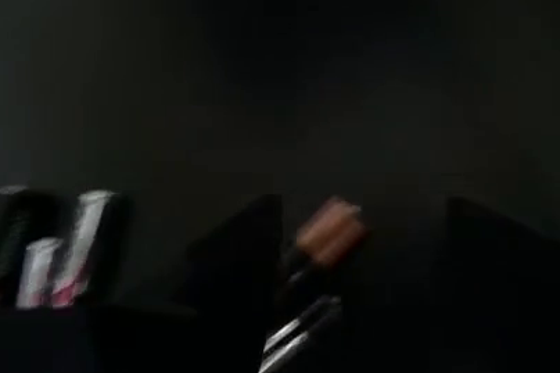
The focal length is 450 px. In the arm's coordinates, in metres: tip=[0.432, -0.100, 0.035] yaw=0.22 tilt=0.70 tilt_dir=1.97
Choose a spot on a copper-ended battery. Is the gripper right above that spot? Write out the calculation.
Copper-ended battery: at (326, 228)
Going straight down, the gripper lands at: (369, 230)
Offset right in the image ≈ -0.011 m
Offset up in the image ≈ -0.001 m
Image right, in the arm's axes = (cos(yaw), sin(yaw)) = (cos(0.22), sin(0.22)) = (0.976, 0.218)
Image up, in the arm's axes = (-sin(yaw), cos(yaw)) = (-0.218, 0.976)
Move = offset right × image right + offset up × image up = -0.011 × (0.976, 0.218) + (-0.001) × (-0.218, 0.976) = (-0.011, -0.003) m
Goal = tip + move = (0.432, -0.100) + (-0.011, -0.003) = (0.421, -0.103) m
Length of the move = √((-0.011)² + (-0.003)²) = 0.011 m
Lined up (within 0.02 m)? 0.011 < 0.02, so yes
